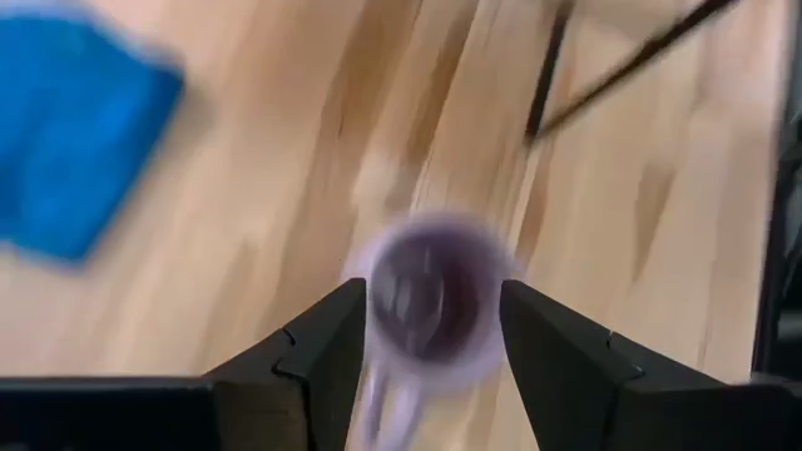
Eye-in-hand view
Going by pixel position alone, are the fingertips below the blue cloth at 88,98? Yes.
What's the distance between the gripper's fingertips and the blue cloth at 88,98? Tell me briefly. About 27.8 cm straight-line.
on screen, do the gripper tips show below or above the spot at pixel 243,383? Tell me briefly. The gripper tips appear above the spot at pixel 243,383 in the photo.
